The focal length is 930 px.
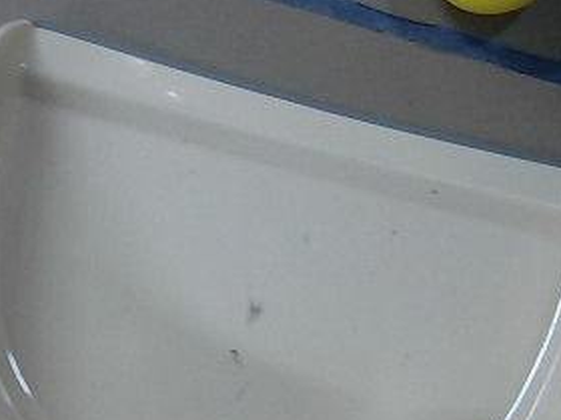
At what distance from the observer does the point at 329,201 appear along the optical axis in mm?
343

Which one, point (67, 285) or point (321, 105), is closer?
point (67, 285)

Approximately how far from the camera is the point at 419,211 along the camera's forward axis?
34.6 cm

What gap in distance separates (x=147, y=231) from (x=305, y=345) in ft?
0.230

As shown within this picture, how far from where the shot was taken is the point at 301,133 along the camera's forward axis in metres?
0.348

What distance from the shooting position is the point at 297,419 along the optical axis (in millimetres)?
324

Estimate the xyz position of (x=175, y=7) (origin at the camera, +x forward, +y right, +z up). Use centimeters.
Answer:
(35.5, -3.9, 7.6)

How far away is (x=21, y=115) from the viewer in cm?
33.8

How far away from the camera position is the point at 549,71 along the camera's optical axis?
366mm

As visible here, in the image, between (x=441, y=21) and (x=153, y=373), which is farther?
(x=441, y=21)

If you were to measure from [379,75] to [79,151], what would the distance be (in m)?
0.116

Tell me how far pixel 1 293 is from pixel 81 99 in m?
0.076

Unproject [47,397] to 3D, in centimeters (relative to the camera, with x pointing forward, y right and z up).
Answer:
(31.7, -8.1, -6.5)

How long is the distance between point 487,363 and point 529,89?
10.7 centimetres

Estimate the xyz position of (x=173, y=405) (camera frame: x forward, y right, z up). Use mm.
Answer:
(321, -38, -68)

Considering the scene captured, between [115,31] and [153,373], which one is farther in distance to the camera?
[115,31]

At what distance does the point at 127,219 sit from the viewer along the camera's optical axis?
334mm

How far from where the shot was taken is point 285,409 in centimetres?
32.5

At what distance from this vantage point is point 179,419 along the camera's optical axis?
320 millimetres

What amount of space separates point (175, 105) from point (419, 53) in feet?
0.312

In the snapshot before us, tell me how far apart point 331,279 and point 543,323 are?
0.079 meters
